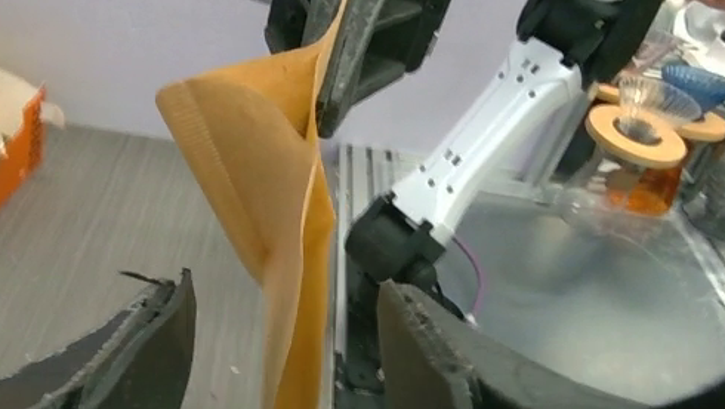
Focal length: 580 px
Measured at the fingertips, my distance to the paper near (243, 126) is 4.8 cm.
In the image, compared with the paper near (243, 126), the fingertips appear lower.
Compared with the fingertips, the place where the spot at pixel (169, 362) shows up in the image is lower.
